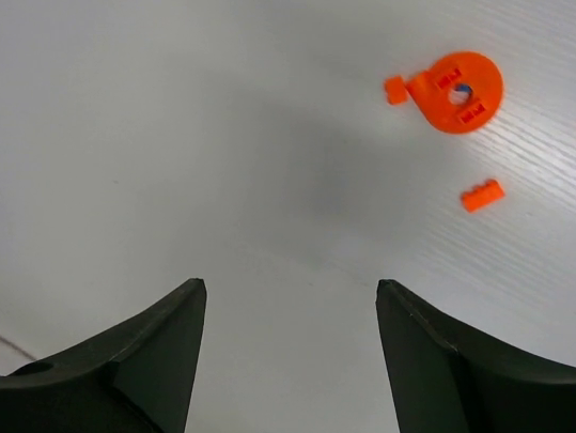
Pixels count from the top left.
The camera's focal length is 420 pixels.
- Which sits further from the lens, the surface at (379, 29) or the surface at (77, 82)?
- the surface at (77, 82)
- Ranking the surface at (26, 334) and the surface at (380, 256) by distance from the camera, which comes out farther?
- the surface at (26, 334)
- Camera-to-surface at (565, 213) range? Measure in inches. A rough figure will do.
- ~10 inches
- Compare the surface at (498, 155) with the surface at (494, 413): which one is closer to the camera?
- the surface at (494, 413)
- Work out how far the surface at (565, 213) is from the surface at (494, 413). Measure in inches. A rough figure will do.
- ~9 inches
- Length of the straight line joining the surface at (77, 82) and the surface at (26, 334)? Measure in inches. A rough figure will do.
- ~10 inches
